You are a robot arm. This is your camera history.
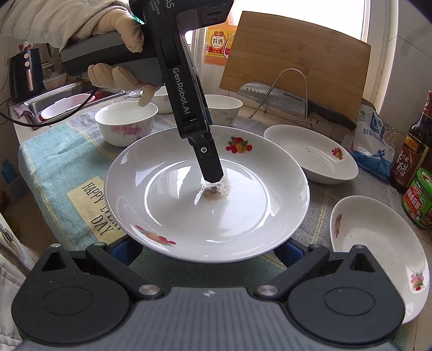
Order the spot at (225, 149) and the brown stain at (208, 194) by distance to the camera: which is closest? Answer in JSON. {"answer": "brown stain at (208, 194)"}
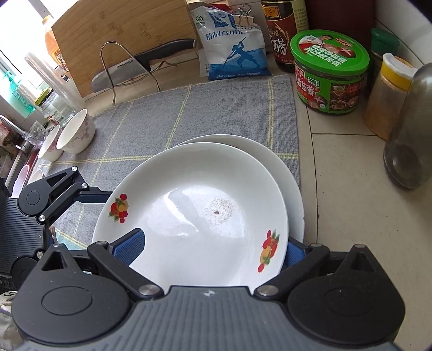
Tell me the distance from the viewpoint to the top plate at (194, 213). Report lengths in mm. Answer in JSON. {"answer_mm": 175}
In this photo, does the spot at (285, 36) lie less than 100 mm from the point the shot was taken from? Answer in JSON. {"answer": false}
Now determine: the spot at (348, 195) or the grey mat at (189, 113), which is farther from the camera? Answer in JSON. {"answer": "grey mat at (189, 113)"}
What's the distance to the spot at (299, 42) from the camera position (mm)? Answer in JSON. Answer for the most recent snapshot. {"answer_mm": 185}
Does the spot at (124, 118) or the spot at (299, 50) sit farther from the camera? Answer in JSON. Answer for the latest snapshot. {"answer": "spot at (124, 118)"}
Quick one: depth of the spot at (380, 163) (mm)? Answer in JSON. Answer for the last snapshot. {"answer_mm": 165}
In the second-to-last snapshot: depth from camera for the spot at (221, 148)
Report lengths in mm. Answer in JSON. {"answer_mm": 221}
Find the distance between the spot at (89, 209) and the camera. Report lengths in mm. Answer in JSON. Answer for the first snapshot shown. {"answer_mm": 206}
